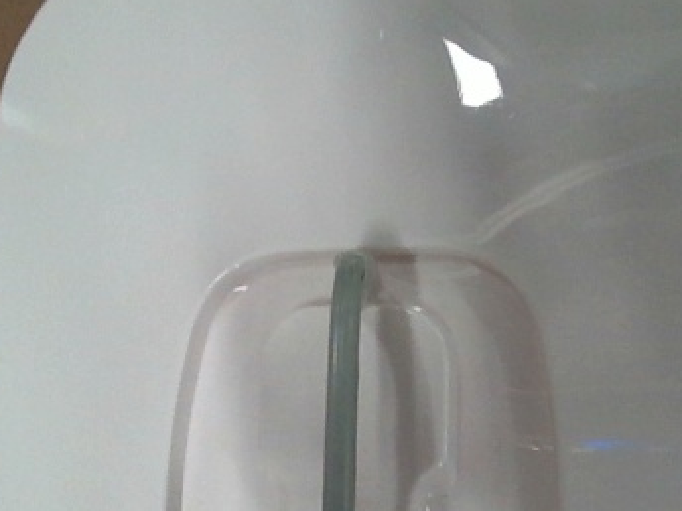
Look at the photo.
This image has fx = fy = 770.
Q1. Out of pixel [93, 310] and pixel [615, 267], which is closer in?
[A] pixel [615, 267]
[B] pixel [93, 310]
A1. A

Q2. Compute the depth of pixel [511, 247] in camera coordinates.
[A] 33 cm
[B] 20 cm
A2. B

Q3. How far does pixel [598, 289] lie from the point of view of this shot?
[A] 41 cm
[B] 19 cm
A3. B

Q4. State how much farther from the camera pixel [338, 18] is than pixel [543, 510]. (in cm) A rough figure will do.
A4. 3 cm.

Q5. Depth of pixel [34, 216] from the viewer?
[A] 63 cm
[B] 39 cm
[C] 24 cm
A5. C

